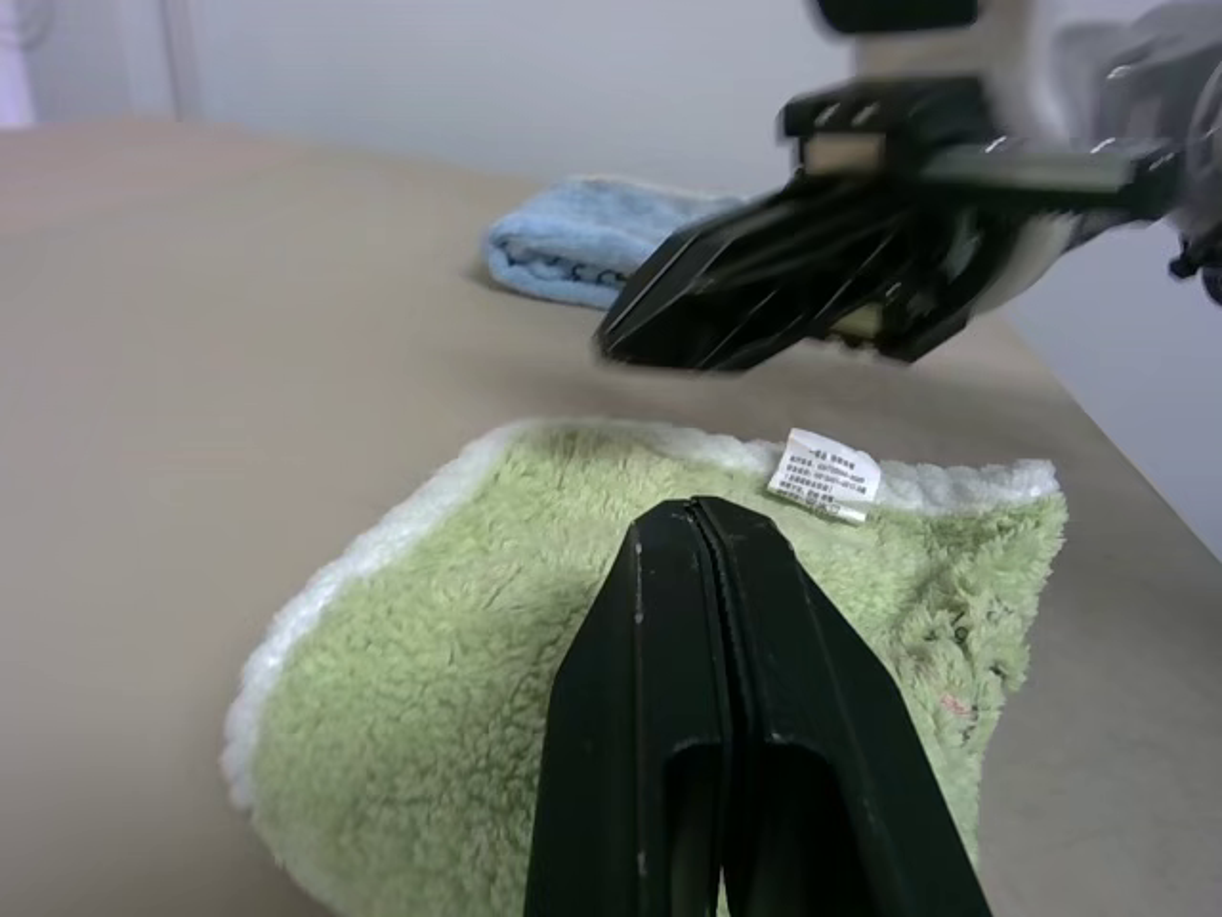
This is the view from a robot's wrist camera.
Operator: Is a left pan the correct fix for the small white tag at [825, 476] being off-centre? Return JSON.
Robot: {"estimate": "no"}
Operator: Cutting the print down the middle and keeping only the left piece, would you still have most of the towel at [384, 730]? Return JSON.
Robot: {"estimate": "yes"}
